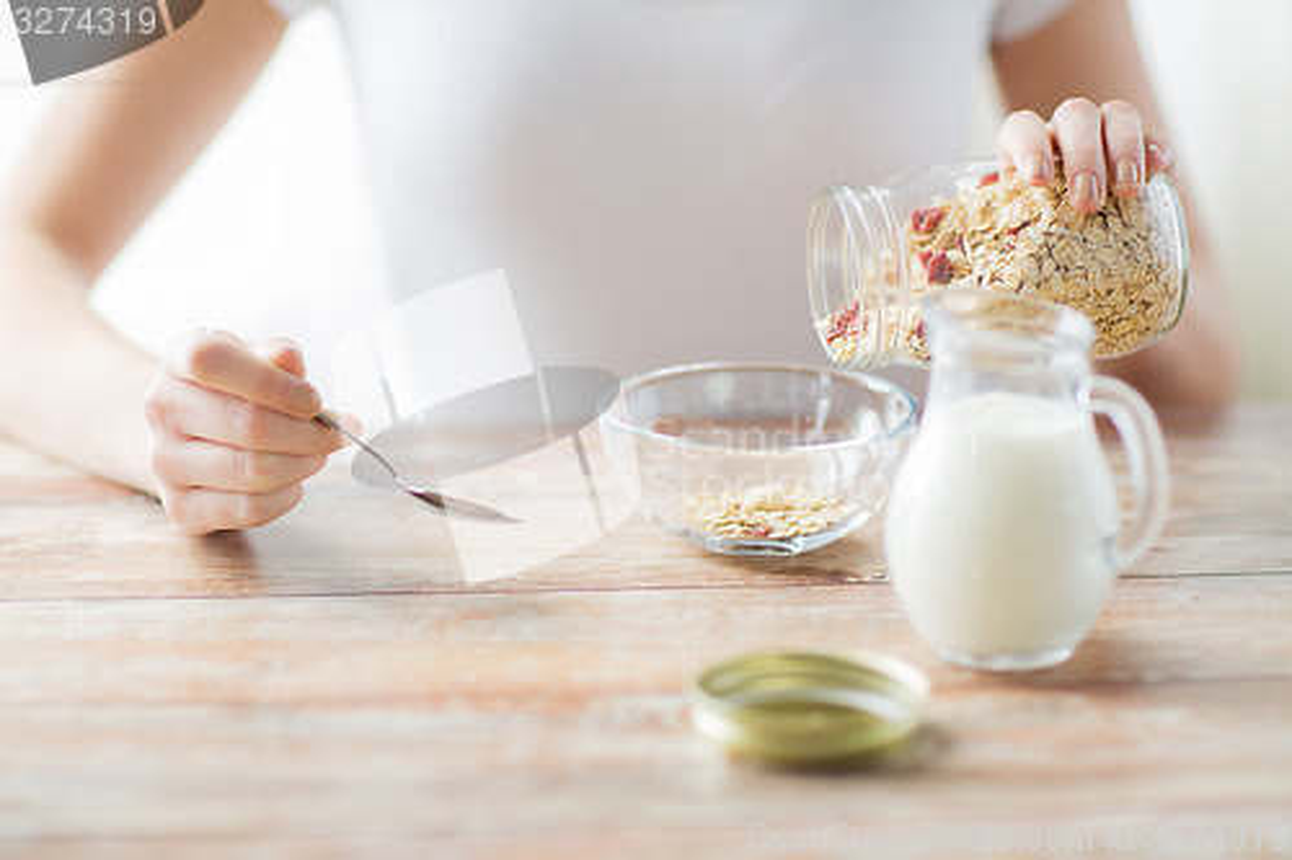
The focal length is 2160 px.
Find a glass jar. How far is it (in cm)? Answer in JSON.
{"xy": [988, 256], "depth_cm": 90.0}
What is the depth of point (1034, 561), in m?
0.788
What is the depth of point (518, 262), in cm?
134.5
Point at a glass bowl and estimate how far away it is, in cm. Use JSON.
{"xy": [758, 453], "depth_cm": 93.2}
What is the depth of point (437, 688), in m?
0.804
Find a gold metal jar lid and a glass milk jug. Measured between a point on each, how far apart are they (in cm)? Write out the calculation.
Gold metal jar lid: pixel (810, 706), depth ≈ 77.2 cm
Glass milk jug: pixel (1016, 484), depth ≈ 78.7 cm
Offset in the image plane ≈ 11.0 cm
Depth offset = 78.7 - 77.2 = 1.5 cm
Total distance = sqrt(offset in the image plane^2 + depth offset^2) = sqrt(11.0^2 + 1.5^2) = 11.1 cm
